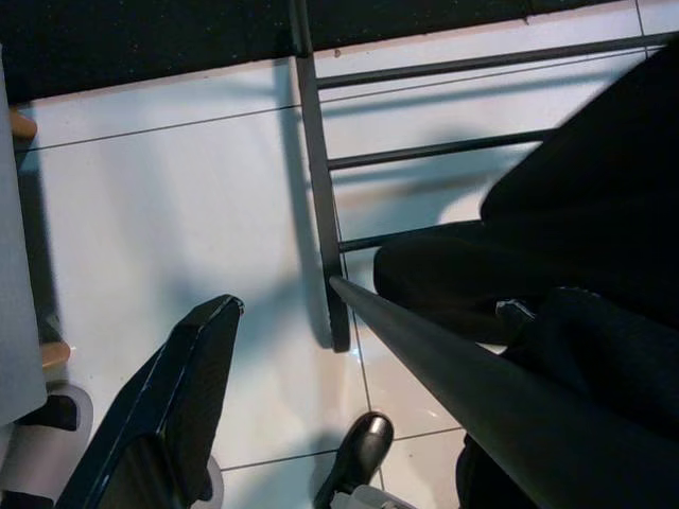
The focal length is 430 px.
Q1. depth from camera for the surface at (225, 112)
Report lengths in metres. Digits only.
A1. 0.687

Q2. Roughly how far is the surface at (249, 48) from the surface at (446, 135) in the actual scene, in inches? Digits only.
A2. 13.4

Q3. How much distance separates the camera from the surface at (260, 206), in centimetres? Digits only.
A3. 67.3

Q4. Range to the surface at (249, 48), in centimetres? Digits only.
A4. 68.1

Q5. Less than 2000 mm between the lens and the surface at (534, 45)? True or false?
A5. True.

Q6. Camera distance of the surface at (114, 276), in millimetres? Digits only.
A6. 671

